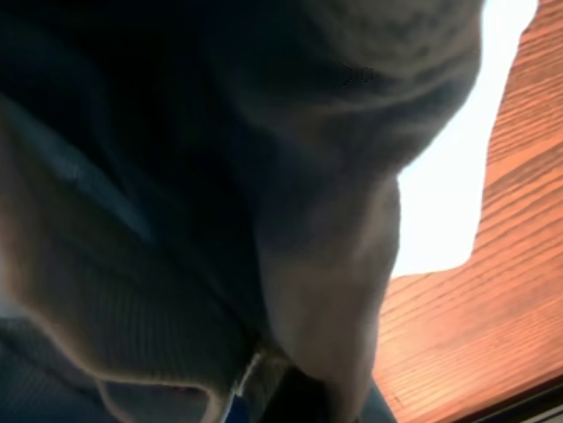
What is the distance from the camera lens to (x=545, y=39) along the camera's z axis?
169 millimetres

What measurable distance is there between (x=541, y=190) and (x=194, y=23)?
17.7 centimetres

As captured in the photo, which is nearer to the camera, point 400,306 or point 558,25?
point 558,25

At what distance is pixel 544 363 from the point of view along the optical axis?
29.1 centimetres

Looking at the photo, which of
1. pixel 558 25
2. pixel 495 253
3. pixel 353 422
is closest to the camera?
pixel 353 422

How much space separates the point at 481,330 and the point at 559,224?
3.12 inches

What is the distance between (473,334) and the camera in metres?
0.262

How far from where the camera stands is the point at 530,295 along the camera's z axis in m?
0.251

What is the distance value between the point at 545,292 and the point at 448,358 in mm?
71

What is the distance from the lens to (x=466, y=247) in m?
0.198

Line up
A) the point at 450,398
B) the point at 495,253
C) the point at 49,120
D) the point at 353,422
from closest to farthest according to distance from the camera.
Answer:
the point at 353,422 → the point at 49,120 → the point at 495,253 → the point at 450,398

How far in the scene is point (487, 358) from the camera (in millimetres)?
278

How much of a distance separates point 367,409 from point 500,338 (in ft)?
0.788

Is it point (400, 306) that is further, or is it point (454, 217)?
point (400, 306)

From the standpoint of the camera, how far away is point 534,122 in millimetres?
189

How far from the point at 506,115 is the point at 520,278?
10.5 centimetres

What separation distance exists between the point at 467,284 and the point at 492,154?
3.12 inches

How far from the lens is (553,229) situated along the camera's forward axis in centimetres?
22.5

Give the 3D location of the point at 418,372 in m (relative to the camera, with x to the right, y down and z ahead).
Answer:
(0.086, 0.100, 0.274)

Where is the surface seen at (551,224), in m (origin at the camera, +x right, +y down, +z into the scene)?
(0.141, 0.007, 0.223)

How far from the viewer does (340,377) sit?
0.253 feet

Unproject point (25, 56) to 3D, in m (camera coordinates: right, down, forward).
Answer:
(-0.069, -0.042, 0.131)

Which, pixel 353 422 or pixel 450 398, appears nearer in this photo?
pixel 353 422
